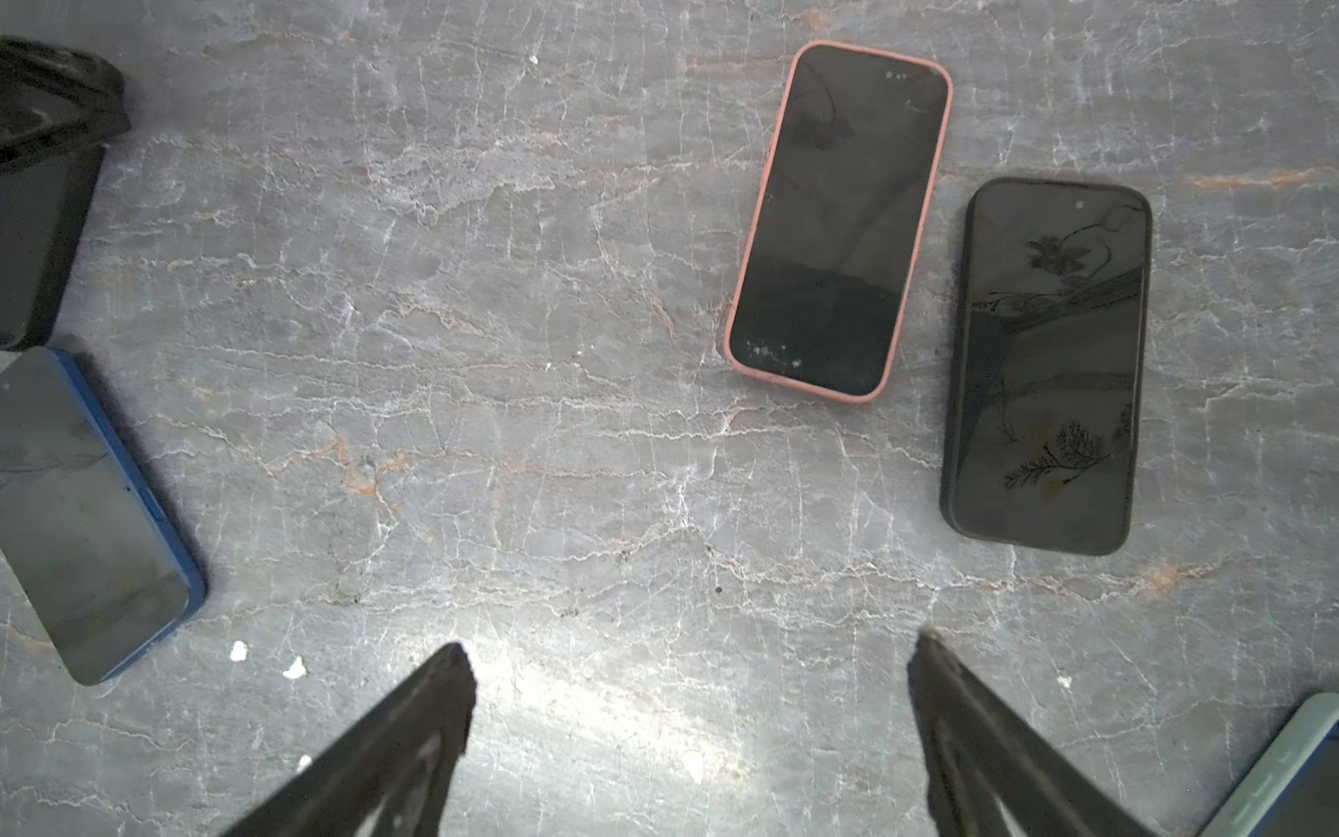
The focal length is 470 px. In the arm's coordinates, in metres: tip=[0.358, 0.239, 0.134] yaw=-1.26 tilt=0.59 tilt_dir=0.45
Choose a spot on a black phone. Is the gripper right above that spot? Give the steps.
Black phone: pixel (1047, 363)
Where the gripper would land: (706, 554)
Offset right in the image ≈ 0.148 m
Offset up in the image ≈ 0.078 m
Image right, in the arm's axes = (cos(yaw), sin(yaw)) = (cos(-1.26), sin(-1.26)) = (0.306, -0.952)
Image up, in the arm's axes = (-sin(yaw), cos(yaw)) = (0.952, 0.306)
Move = offset right × image right + offset up × image up = 0.148 × (0.306, -0.952) + 0.078 × (0.952, 0.306) = (0.120, -0.117) m
Goal = tip + move = (0.358, 0.239) + (0.120, -0.117) = (0.478, 0.122) m
Length of the move = √(0.120² + (-0.117)²) = 0.168 m
Lined up (within 0.02 m)? 0.168 ≥ 0.02, so no
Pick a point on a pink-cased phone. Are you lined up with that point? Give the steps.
Pink-cased phone: pixel (841, 217)
Where the gripper would land: (706, 554)
Offset right in the image ≈ 0.062 m
Offset up in the image ≈ 0.142 m
Image right, in the arm's axes = (cos(yaw), sin(yaw)) = (cos(-1.26), sin(-1.26)) = (0.306, -0.952)
Image up, in the arm's axes = (-sin(yaw), cos(yaw)) = (0.952, 0.306)
Move = offset right × image right + offset up × image up = 0.062 × (0.306, -0.952) + 0.142 × (0.952, 0.306) = (0.154, -0.016) m
Goal = tip + move = (0.358, 0.239) + (0.154, -0.016) = (0.512, 0.223) m
Length of the move = √(0.154² + (-0.016)²) = 0.155 m
Lined up (within 0.02 m)? 0.155 ≥ 0.02, so no
